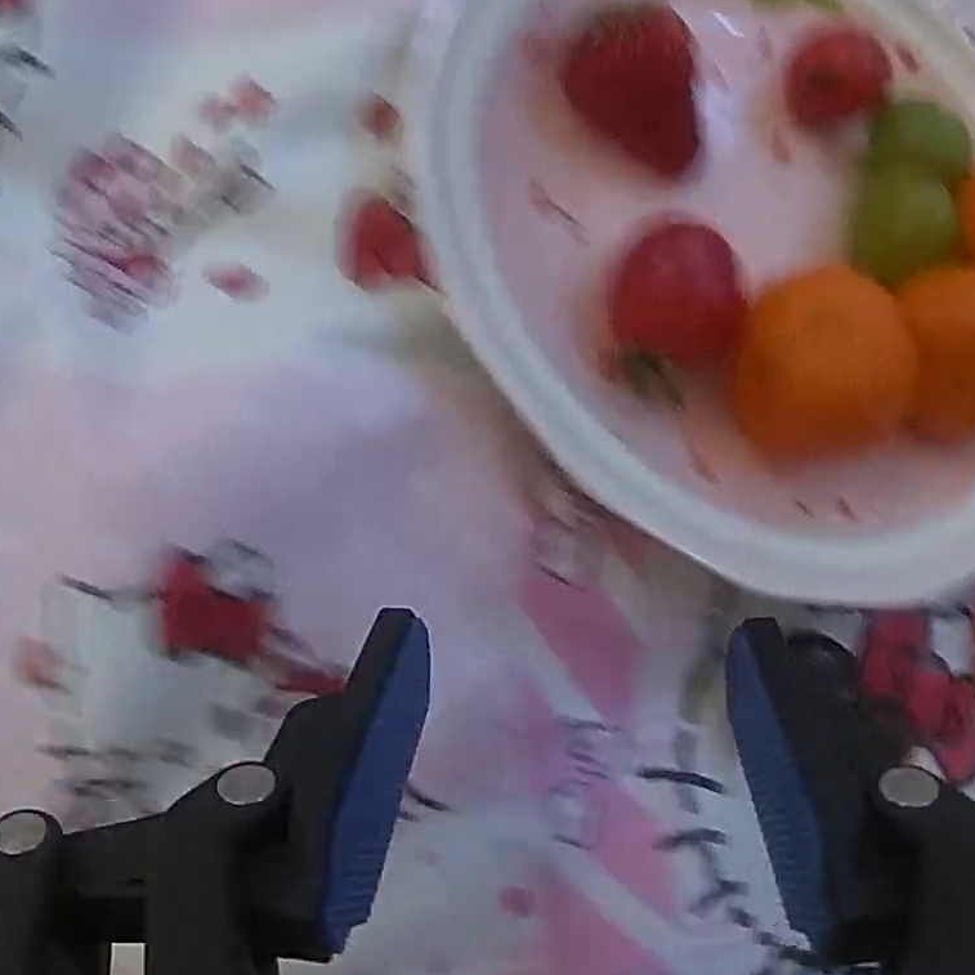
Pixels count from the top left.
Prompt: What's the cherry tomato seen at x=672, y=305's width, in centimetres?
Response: 2.9 centimetres.

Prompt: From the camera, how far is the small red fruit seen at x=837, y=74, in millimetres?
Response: 191 millimetres.

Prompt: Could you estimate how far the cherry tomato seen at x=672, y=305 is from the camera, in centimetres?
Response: 15.9 centimetres.

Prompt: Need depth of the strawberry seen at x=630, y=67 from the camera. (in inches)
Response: 6.6 inches.

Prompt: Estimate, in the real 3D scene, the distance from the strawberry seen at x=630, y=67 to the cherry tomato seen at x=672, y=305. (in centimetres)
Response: 5.8 centimetres.

